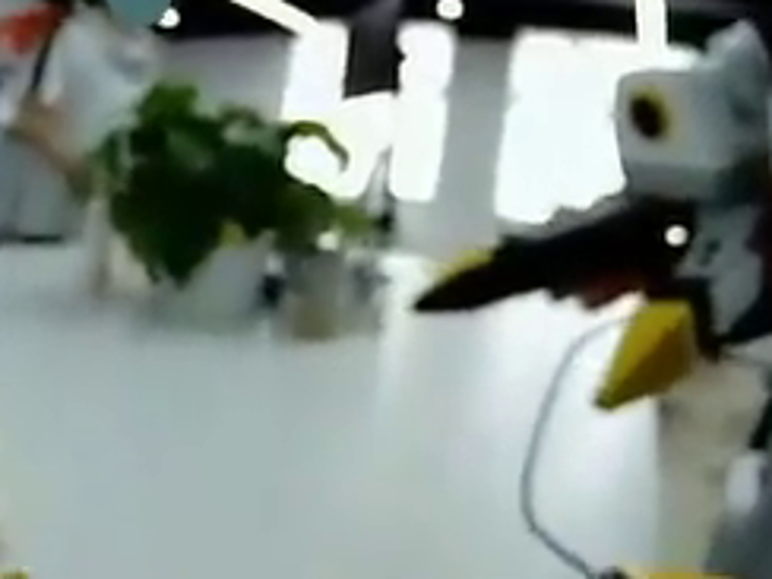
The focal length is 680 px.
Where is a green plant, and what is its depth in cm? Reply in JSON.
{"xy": [191, 178], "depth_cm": 77.0}
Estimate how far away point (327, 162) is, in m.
0.885
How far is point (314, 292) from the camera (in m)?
0.858
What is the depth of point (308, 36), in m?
5.837
